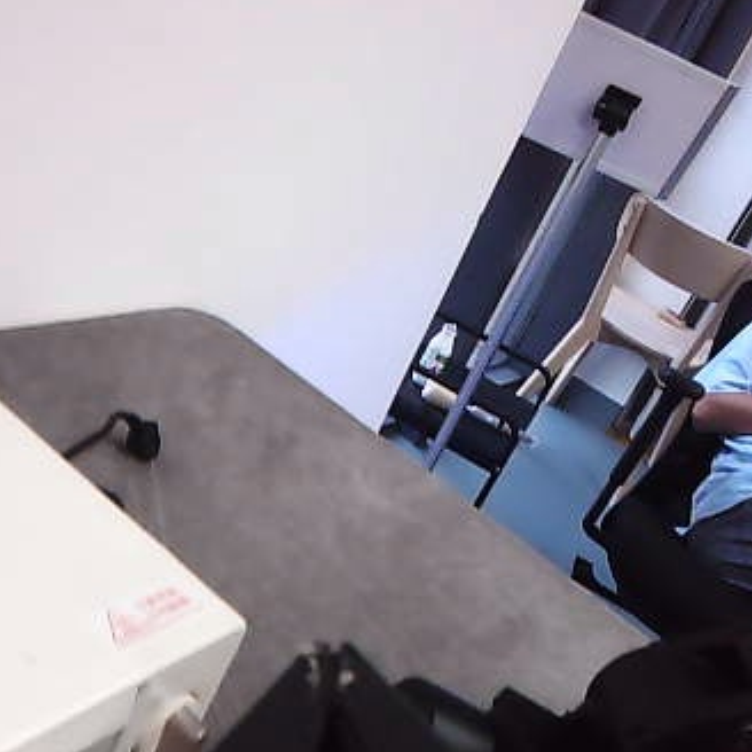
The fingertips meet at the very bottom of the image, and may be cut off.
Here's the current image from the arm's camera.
Q1. If you want to line up with the small red-printed sticker, is it a left or a right move?
A1. Left

Q2. How far forward is the small red-printed sticker, measured from the fingertips along where the gripper points? No need to be exact.
A2. 272 millimeters

